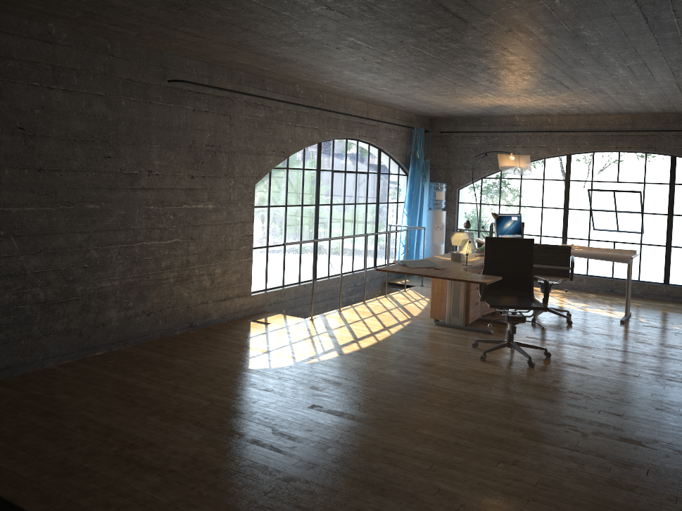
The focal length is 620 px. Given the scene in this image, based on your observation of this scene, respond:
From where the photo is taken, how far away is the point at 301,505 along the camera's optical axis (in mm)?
2932

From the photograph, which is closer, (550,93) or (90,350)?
(90,350)

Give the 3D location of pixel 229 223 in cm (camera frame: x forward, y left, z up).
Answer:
(621, 111, 32)

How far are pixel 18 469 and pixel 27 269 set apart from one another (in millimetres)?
1747

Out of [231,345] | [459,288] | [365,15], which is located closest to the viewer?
[365,15]

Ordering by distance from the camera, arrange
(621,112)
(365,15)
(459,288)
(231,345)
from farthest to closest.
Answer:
(621,112), (459,288), (231,345), (365,15)

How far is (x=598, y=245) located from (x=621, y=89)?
1501cm

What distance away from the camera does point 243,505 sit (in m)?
2.91

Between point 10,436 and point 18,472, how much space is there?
1.56ft

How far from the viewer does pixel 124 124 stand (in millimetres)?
5004

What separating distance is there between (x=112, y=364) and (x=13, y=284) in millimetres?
937

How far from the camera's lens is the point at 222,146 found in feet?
19.7

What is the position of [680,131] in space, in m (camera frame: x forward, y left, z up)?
(8.12, -4.50, 1.64)

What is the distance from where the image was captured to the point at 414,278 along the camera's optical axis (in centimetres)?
953

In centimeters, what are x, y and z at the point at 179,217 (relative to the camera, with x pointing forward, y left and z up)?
(564, 146, 34)

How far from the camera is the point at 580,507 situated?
3010 millimetres

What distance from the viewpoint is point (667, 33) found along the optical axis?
394cm

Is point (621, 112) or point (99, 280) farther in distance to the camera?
point (621, 112)

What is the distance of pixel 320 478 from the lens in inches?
125

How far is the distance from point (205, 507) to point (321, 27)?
3004mm

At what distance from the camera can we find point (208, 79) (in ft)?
18.8

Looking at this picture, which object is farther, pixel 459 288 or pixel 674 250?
pixel 674 250

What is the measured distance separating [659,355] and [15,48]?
5.82 m
